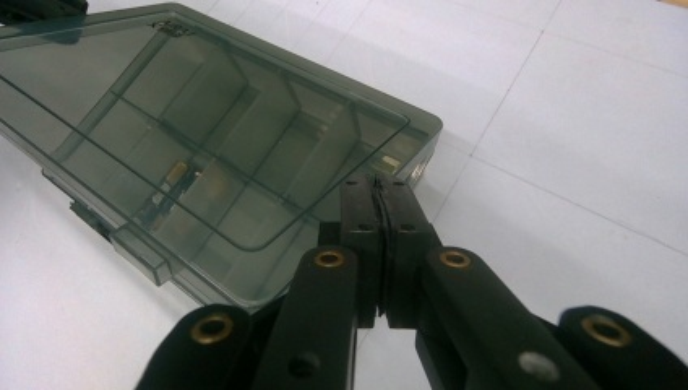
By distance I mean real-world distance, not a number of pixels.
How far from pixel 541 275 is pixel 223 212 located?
18.7 cm

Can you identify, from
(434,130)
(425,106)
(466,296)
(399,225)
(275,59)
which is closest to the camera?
(466,296)

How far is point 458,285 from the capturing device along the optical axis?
65 millimetres

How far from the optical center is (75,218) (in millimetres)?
246

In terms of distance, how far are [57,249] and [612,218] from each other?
345 mm

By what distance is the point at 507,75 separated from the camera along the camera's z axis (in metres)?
0.225

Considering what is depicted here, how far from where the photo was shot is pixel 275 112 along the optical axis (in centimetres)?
22.3

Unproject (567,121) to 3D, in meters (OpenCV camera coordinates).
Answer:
(0.134, -0.044, 0.209)

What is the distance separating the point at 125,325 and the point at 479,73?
274mm

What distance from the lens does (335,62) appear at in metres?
0.252

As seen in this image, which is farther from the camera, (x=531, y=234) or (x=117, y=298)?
(x=117, y=298)

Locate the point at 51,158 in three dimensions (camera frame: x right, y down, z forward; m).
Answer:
(-0.164, -0.020, 0.197)

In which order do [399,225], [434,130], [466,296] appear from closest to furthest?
[466,296] < [399,225] < [434,130]

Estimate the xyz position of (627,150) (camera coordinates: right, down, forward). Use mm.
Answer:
(160, -25, 197)

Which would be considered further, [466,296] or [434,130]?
[434,130]

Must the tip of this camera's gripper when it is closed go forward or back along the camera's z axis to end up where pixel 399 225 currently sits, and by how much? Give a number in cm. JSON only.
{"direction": "back", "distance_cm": 2.9}

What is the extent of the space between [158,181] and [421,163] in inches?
6.45

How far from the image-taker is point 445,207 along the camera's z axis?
8.08 inches

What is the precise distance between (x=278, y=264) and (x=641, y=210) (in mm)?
200

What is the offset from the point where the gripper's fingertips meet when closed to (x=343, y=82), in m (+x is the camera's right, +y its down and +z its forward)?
(-0.009, -0.068, 0.081)

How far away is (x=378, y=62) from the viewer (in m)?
0.245

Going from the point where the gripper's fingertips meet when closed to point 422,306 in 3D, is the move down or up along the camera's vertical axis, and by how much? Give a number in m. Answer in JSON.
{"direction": "down", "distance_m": 0.018}

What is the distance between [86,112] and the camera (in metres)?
0.220

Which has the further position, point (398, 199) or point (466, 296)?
point (398, 199)

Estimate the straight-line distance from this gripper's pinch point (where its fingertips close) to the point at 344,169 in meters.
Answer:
0.111

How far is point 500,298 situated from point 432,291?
1.3 centimetres

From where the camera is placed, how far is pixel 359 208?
0.091 m
